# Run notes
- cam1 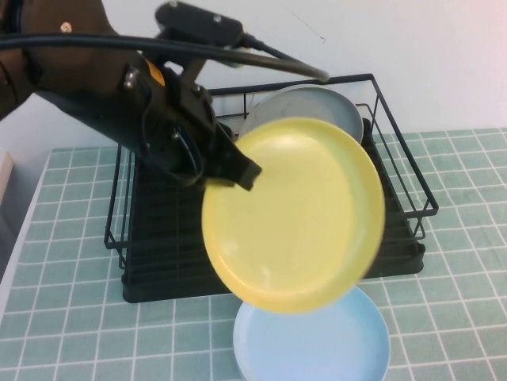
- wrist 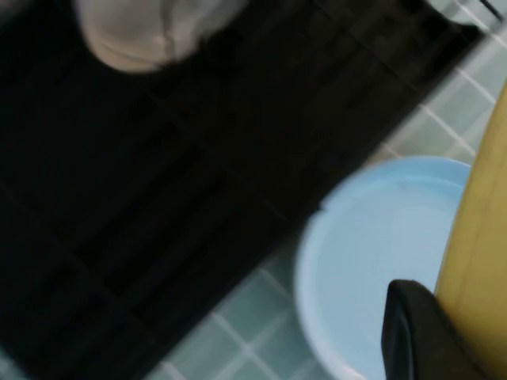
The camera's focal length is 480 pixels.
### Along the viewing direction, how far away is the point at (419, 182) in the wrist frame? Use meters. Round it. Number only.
0.40

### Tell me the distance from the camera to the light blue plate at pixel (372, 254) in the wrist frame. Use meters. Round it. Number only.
0.39

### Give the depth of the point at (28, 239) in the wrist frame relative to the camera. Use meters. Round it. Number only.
0.39

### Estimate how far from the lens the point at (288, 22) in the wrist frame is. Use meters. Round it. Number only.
0.46

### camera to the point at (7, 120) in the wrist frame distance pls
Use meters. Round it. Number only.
0.42

